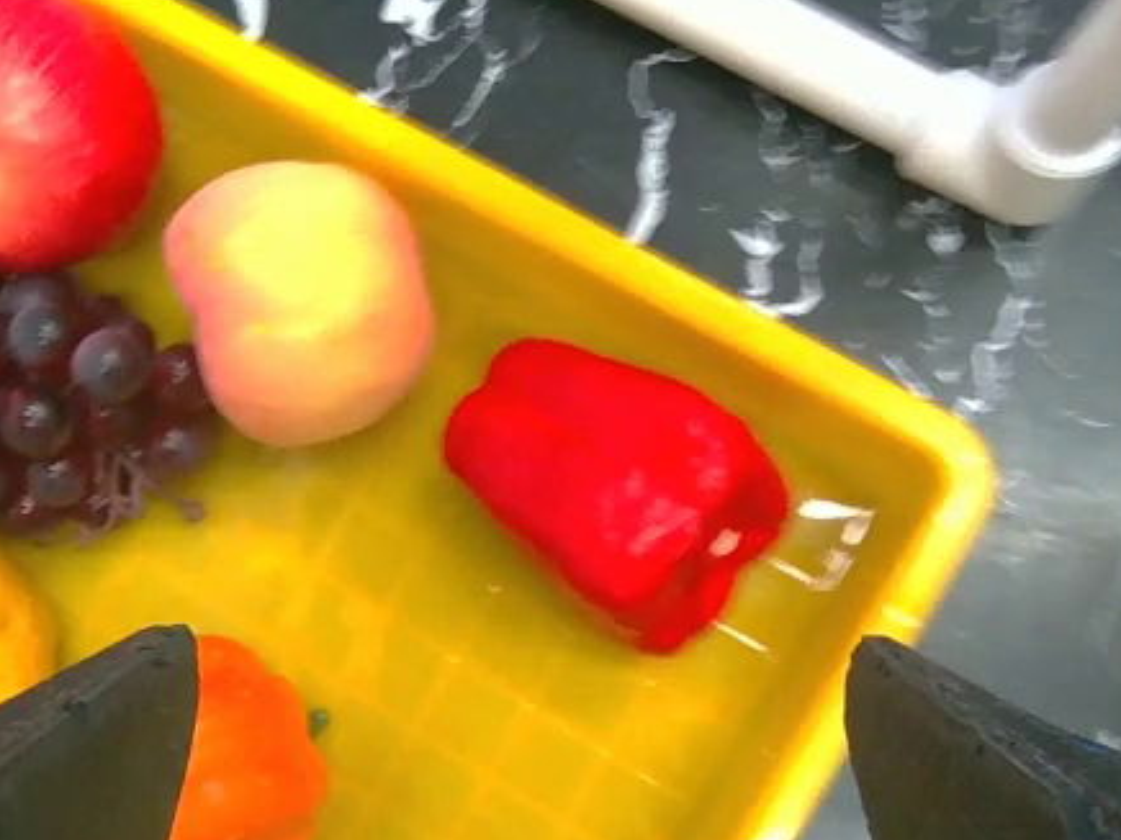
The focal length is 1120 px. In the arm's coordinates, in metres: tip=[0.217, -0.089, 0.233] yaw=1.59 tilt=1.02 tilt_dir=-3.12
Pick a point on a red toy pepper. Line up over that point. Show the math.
Red toy pepper: pixel (618, 468)
Spot straight below the gripper: (524, 679)
Offset right in the image ~ 0.024 m
Offset up in the image ~ 0.052 m
Image right, in the arm's axes = (cos(yaw), sin(yaw)) = (cos(1.59), sin(1.59)) = (-0.019, 1.000)
Image up, in the arm's axes = (-sin(yaw), cos(yaw)) = (-1.000, -0.019)
Move = offset right * image right + offset up * image up = 0.024 * (-0.019, 1.000) + 0.052 * (-1.000, -0.019) = (-0.052, 0.023) m
Target = tip + move = (0.217, -0.089) + (-0.052, 0.023) = (0.165, -0.066) m
Length of the move = sqrt((-0.052)**2 + 0.023**2) = 0.057 m
Lined up before moving (within 0.02 m)? 0.057 >= 0.02, so no
